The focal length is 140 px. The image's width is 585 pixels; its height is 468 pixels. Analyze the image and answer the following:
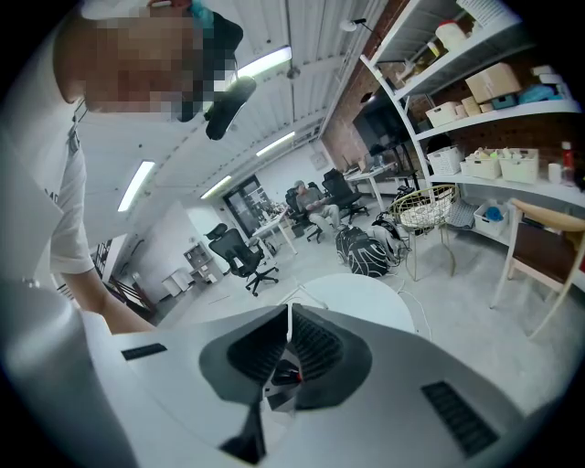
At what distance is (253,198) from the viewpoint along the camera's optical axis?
4.496 meters

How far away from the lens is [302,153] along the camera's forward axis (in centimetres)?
442.6

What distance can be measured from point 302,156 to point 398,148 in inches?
138.63

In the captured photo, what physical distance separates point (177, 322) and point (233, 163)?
4239mm

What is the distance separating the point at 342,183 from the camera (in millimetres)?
2695

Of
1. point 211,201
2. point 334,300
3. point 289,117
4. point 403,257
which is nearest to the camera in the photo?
point 334,300

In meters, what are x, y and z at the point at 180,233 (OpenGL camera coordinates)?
(-3.162, 0.026, -3.260)

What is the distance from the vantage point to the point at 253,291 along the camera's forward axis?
1.897 metres

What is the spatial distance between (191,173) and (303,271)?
3.274 metres

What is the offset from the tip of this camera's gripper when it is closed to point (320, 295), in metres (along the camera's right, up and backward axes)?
(0.104, -0.162, -0.347)

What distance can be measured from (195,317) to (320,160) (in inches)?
222.90

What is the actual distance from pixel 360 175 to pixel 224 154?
10.251 ft

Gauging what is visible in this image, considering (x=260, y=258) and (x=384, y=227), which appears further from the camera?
(x=260, y=258)

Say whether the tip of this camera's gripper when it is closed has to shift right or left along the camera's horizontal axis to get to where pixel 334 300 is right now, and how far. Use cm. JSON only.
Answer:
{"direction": "right", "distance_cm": 14.1}

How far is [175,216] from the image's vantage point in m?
3.169

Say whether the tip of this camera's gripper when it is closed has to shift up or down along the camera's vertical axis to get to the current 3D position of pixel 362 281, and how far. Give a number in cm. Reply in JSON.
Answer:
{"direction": "down", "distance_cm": 10.7}

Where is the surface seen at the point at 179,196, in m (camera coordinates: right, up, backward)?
(-3.136, 1.066, -3.120)

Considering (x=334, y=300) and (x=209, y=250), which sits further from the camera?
(x=209, y=250)

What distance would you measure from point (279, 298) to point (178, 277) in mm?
3679

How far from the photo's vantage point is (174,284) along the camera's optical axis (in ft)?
10.871

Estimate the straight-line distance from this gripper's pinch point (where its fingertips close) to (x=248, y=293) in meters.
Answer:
2.276

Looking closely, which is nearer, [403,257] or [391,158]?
[403,257]

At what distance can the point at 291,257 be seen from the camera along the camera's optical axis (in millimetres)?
2531

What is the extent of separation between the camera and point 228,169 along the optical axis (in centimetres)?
347.4

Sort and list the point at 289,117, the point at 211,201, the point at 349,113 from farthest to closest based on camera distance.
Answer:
the point at 211,201, the point at 289,117, the point at 349,113

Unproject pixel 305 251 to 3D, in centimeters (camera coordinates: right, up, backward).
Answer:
(23.2, -31.0, -242.7)

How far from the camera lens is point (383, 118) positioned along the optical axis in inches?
46.32
